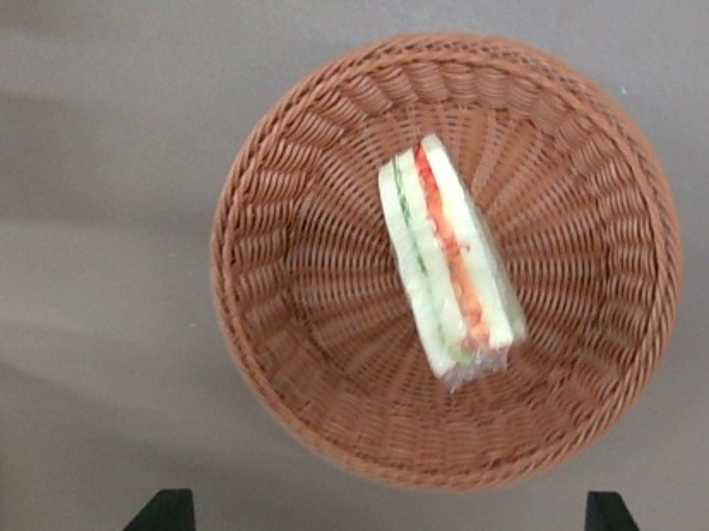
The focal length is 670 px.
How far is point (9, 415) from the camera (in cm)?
50.6
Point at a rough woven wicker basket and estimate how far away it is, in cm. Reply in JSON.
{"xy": [560, 168], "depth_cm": 43.3}
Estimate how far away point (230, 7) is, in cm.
42.8
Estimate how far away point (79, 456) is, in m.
0.514
